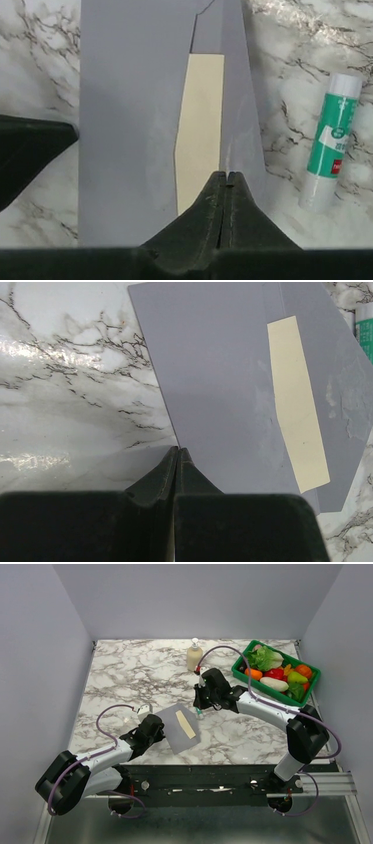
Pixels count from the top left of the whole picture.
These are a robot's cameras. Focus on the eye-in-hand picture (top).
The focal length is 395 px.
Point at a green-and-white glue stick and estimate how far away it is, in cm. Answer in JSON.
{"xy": [330, 142], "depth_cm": 22.5}
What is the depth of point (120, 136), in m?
0.29
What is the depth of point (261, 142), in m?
0.25
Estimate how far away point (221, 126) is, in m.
0.26
